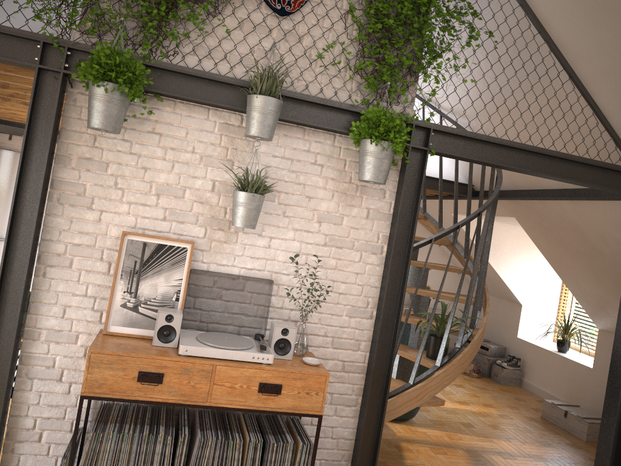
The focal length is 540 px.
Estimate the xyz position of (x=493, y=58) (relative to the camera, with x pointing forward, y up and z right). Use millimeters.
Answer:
(4368, 1232, 1491)

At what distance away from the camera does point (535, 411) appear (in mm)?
6326

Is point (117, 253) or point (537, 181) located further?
point (537, 181)

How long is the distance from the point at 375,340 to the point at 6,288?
2.18 meters

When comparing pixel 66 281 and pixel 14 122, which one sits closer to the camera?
pixel 66 281

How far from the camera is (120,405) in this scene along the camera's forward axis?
307 centimetres

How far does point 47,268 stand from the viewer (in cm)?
304

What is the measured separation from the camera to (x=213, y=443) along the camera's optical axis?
2.84 m

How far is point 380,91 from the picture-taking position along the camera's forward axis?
3482mm

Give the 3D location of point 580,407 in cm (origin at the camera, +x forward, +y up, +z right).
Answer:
(608, -223, 305)

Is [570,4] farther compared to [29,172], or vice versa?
[570,4]

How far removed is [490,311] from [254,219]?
6430mm

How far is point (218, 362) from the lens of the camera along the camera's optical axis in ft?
9.25

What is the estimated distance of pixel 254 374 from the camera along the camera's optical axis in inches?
113

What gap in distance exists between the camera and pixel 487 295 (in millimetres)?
4589

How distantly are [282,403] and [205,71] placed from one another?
1.94 metres

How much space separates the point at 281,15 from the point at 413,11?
878 mm

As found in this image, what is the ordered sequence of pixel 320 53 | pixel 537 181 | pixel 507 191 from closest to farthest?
pixel 320 53
pixel 537 181
pixel 507 191

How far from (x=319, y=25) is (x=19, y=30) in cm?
170

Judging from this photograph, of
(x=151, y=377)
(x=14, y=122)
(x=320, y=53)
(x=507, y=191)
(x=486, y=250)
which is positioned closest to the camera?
(x=151, y=377)

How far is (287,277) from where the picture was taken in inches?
132

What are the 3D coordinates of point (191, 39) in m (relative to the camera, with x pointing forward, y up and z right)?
(3.19, 1.02, -0.70)

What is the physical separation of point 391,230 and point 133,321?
1.67 m
